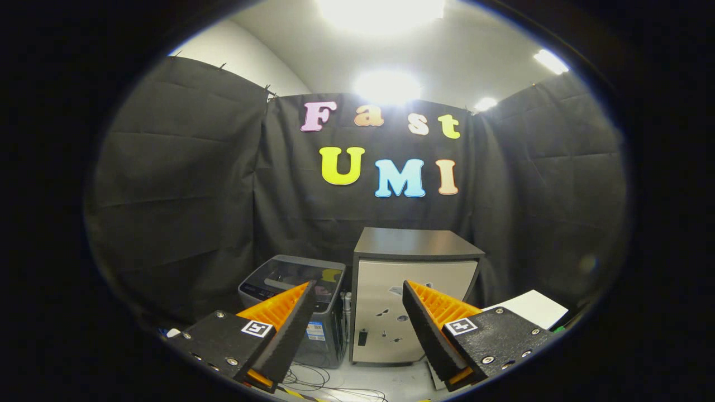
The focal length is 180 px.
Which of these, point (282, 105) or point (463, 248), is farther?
point (282, 105)

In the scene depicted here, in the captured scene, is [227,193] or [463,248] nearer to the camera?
[463,248]

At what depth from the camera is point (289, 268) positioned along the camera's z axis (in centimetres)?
78.8

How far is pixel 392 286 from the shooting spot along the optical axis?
521mm

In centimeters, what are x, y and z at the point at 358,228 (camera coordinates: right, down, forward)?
(-2.0, 16.4, 130.4)

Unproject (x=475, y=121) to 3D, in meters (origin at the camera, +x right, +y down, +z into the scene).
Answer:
(1.018, -0.890, 1.222)

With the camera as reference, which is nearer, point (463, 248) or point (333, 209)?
point (463, 248)

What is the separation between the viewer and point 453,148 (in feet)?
4.153

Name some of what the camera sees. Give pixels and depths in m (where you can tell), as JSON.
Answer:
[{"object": "small grey top-loading washing machine", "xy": [328, 349]}, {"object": "pale cabinet", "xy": [381, 285], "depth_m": 0.524}, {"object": "white flat board", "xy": [530, 307]}]

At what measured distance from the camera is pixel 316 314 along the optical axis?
48.4 centimetres

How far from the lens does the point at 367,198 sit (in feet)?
4.274

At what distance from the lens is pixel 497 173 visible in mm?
1048

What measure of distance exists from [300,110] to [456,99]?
5.771ft

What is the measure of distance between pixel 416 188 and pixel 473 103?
159.9cm

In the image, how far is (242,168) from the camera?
100.2 cm

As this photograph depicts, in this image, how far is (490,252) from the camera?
1.050 metres

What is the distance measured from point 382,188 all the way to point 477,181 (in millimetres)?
772

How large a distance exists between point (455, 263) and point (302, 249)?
1.081 meters
